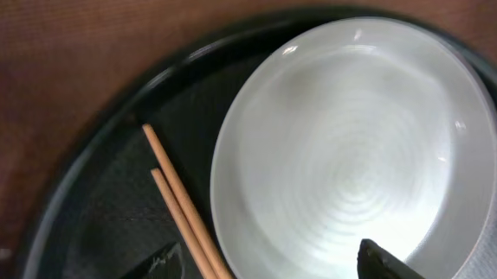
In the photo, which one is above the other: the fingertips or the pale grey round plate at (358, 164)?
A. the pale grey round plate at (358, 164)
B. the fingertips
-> A
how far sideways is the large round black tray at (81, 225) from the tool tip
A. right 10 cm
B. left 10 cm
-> B
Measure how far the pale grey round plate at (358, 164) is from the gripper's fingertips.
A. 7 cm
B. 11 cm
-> B
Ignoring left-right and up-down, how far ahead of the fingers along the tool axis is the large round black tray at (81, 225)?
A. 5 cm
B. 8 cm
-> A
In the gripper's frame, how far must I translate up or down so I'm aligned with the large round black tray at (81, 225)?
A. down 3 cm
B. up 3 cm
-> A
